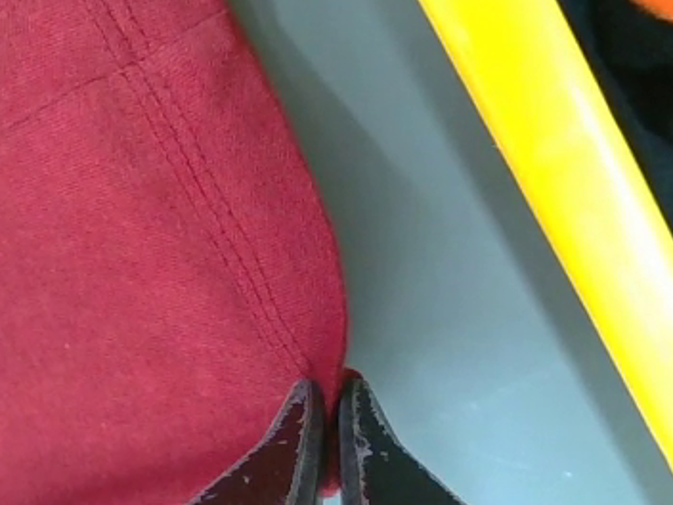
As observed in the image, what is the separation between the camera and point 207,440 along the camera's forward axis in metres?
0.17

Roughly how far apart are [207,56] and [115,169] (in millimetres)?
29

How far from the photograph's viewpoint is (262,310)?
0.509 feet

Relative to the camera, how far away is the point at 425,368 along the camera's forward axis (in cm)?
16.0

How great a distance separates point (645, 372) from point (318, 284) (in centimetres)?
7.9

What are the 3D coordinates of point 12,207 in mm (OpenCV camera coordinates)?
(-68, -9, 159)

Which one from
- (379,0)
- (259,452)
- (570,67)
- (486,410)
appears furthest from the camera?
(486,410)

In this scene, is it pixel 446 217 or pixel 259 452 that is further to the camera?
pixel 446 217

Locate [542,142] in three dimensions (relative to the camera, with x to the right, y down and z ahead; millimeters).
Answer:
(22, -12, 80)

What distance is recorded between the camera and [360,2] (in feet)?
0.46

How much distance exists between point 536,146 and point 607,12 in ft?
0.12

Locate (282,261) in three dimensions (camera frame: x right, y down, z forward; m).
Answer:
(-0.011, 0.002, 0.153)

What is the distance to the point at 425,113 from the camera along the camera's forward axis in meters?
0.14

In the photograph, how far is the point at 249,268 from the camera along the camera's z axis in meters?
0.15

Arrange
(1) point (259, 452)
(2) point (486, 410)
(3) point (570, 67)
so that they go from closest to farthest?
(3) point (570, 67) → (1) point (259, 452) → (2) point (486, 410)

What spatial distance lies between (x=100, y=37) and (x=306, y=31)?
39 millimetres

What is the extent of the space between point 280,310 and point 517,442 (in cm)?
6.0

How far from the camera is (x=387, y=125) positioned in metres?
0.14

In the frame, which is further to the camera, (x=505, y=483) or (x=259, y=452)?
(x=505, y=483)

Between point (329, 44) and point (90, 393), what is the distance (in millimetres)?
93

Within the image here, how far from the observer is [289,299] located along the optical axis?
0.15 metres

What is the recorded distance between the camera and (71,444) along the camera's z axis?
0.571 feet
